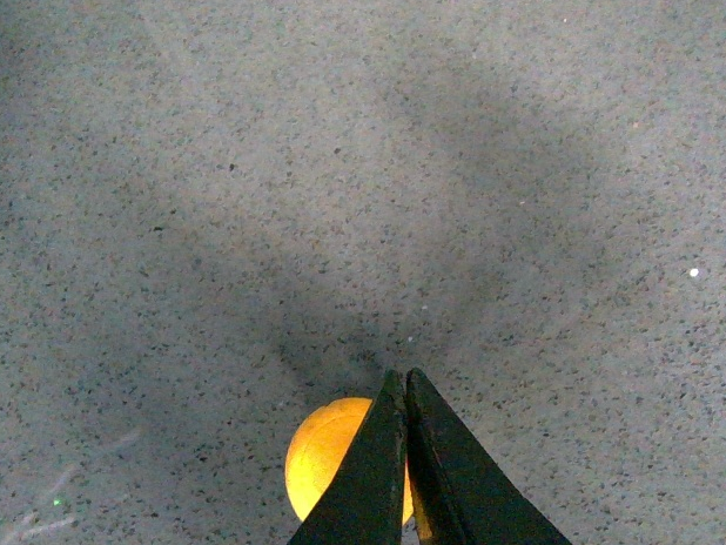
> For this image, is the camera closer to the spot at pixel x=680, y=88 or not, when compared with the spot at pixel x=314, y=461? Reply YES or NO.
NO
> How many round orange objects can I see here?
There is one round orange object.
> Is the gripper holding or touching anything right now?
Its dark fingers overlap a round orange object in the view, but it isn't clear whether they're touching it.
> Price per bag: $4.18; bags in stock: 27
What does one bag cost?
One bag costs $4.18.
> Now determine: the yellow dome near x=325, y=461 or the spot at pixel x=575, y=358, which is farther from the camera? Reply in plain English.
The spot at pixel x=575, y=358 is the farther one.
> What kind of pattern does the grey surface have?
Small dark speckles
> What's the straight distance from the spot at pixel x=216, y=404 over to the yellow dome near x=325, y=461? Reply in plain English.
roughly 9.0 cm
